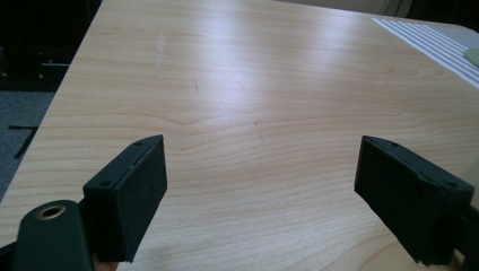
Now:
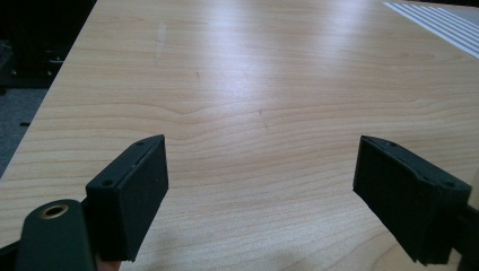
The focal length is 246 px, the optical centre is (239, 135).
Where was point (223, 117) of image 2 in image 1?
[220, 129]
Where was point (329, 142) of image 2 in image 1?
[320, 154]
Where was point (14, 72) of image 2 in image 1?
[3, 74]
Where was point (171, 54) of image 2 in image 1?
[170, 66]
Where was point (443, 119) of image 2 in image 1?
[425, 132]
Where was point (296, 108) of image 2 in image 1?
[289, 121]
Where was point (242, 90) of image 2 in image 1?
[238, 103]
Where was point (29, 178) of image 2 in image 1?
[37, 186]
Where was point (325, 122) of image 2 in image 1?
[317, 134]
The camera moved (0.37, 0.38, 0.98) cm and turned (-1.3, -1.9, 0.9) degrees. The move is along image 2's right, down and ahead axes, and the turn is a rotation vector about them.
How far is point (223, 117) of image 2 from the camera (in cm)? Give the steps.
In image 1: (220, 129)
Lens distortion: small
Corrected for the turn = (220, 129) rotated by (1.3, 1.9, -0.9) degrees = (228, 124)
Parallax in y = 124 - 117 = 7 px, too small to triangulate
Estimated depth ≈ 17.7 cm
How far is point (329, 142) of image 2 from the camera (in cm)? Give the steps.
In image 1: (320, 154)
Lens distortion: small
Corrected for the turn = (320, 154) rotated by (1.3, 1.9, -0.9) degrees = (329, 147)
Parallax in y = 147 - 142 = 5 px, too small to triangulate
Estimated depth ≈ 17.5 cm
